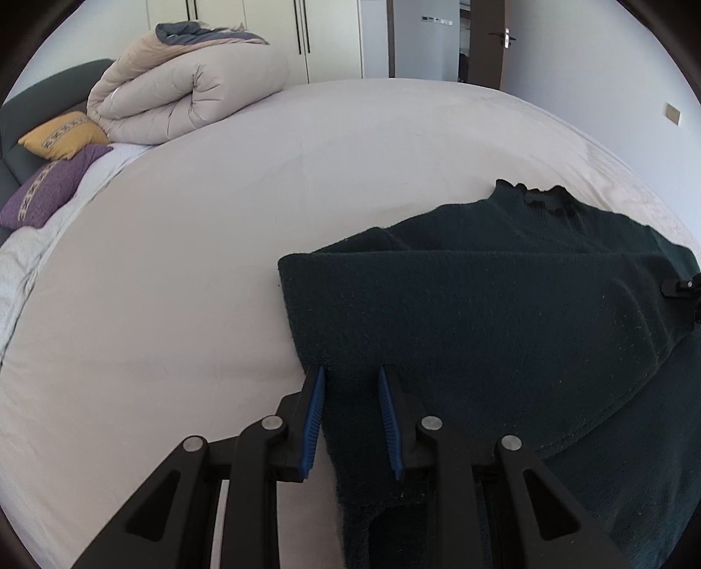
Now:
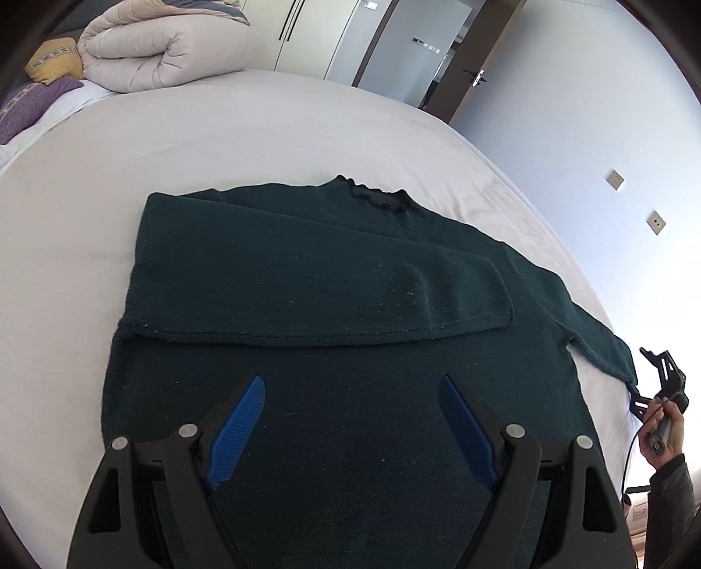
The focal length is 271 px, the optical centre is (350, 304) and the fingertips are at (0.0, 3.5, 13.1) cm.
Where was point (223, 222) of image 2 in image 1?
[432, 282]
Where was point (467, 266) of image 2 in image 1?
[649, 271]
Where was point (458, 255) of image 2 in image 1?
[640, 259]
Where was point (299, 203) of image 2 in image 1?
[490, 229]
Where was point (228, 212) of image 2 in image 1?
[428, 265]
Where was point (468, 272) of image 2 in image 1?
[652, 278]
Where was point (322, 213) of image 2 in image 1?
[519, 238]
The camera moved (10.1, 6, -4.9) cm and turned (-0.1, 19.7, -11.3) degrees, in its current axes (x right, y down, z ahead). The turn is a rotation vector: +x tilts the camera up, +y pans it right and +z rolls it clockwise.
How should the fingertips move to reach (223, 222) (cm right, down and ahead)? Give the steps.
In image 1: (432, 282)
Lens distortion: too large to triangulate
Depth ≈ 20.1 cm
Right of the camera ≈ -10.6 cm
Down from the camera ≈ -6.9 cm
Offset = (right, down, depth) - fingertips = (-10.6, -6.9, 20.1) - (0.0, 3.5, 13.1) = (-10.6, -10.4, 7.0) cm
Between the fingers? no
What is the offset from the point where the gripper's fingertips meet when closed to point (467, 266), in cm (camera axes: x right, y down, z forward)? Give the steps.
In image 1: (649, 271)
Lens distortion: too large to triangulate
Depth ≈ 26.6 cm
Right of the camera ≈ 12.3 cm
Down from the camera ≈ -4.0 cm
Offset = (right, down, depth) - fingertips = (12.3, -4.0, 26.6) - (0.0, 3.5, 13.1) = (12.3, -7.5, 13.5) cm
Between the fingers? no
